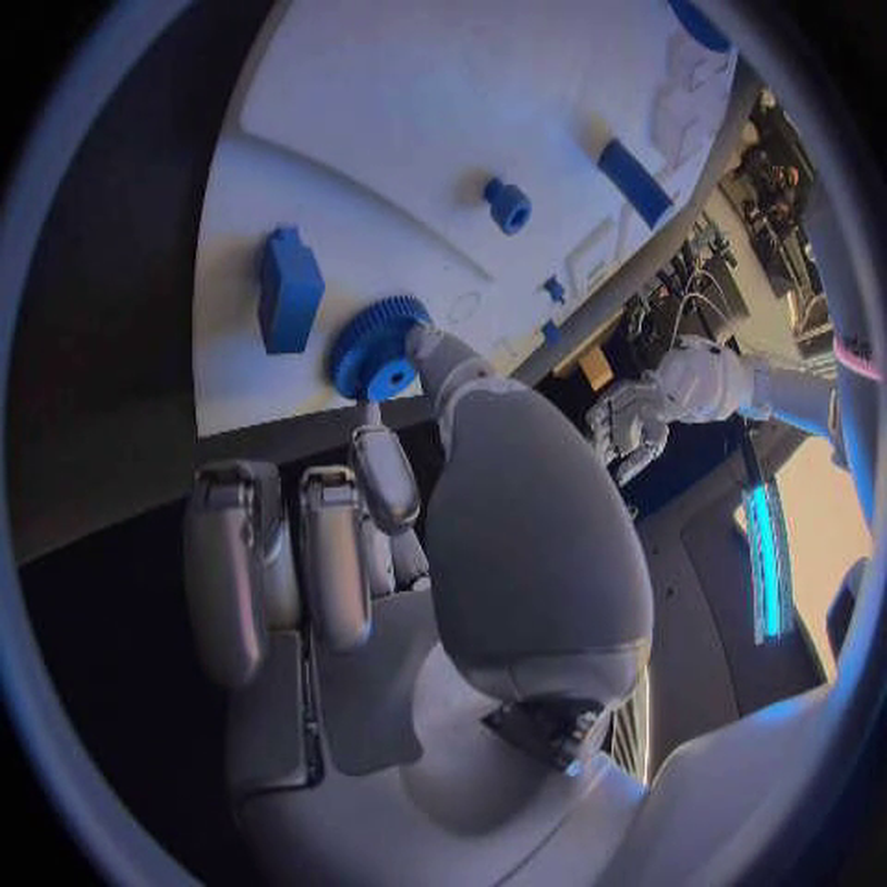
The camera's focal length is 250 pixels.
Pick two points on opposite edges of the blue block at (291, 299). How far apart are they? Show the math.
Real size ≈ 3.3 cm
Edges: (289, 352), (295, 227)
Size in pixels = sqrt((295 - 289)^2 + (352 - 227)^2) = 125 px
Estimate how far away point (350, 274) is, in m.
0.09
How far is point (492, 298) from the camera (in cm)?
16.9
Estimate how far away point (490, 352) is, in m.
0.26
